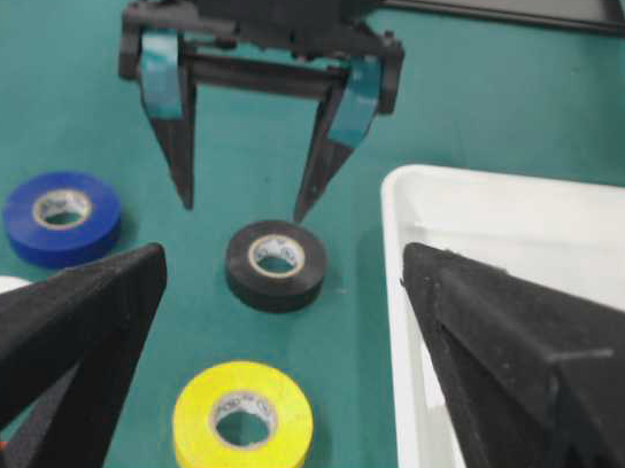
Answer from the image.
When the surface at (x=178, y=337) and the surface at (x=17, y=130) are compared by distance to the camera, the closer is the surface at (x=178, y=337).
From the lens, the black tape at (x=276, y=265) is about 0.489 meters away.
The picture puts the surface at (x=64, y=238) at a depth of 0.461 meters.
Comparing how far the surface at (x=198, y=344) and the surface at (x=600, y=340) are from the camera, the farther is the surface at (x=198, y=344).
